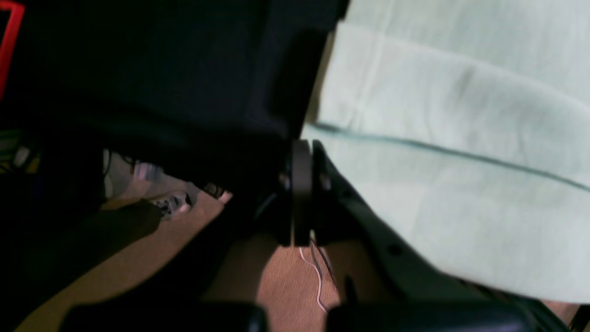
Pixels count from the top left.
If I drew a straight line from the surface at <492, 105> to the surface at <214, 57>, how long would it be? 0.136 m
At what distance from the camera does the surface at <501, 114> appear? 0.116 m
Checking: how far is the surface at <383, 150> from my camera right now? 0.123 m
From this vantage point, how far off is the surface at <363, 191>? 0.128 m
Is the surface at <378, 127> less than 0.053 m out from the lens? (yes/no) No
How far away does the surface at <214, 57> sit from the point where this was shot? 0.126 m
Could you estimate how far the surface at <235, 104> is from the camera? 0.128 m
